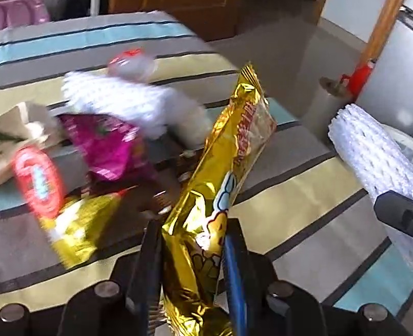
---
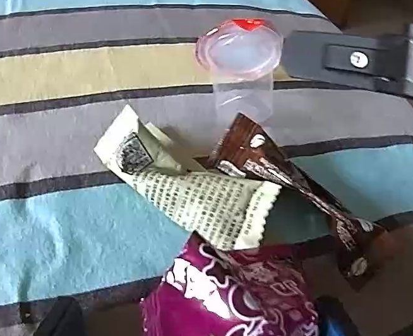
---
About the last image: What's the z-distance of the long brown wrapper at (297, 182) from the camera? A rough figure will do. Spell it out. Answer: One hundred fifty-six millimetres.
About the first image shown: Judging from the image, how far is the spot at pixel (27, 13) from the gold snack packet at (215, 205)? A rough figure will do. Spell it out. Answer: One thousand ten millimetres.
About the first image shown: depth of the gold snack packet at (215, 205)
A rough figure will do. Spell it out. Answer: One hundred fourteen millimetres.
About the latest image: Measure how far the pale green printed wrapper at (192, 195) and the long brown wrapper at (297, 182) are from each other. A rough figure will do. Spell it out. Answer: Forty-four millimetres.
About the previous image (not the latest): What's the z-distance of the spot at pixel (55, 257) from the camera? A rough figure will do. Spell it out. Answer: One hundred seventy-two millimetres.
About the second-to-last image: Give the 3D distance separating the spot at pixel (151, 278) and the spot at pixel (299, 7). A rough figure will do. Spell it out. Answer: Three thousand one hundred seventy-four millimetres.
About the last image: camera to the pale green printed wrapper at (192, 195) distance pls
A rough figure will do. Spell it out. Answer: One hundred forty-six millimetres.
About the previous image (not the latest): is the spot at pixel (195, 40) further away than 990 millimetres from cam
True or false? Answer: False.
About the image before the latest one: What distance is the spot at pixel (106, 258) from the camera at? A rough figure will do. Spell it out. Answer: One hundred eighty-one millimetres.
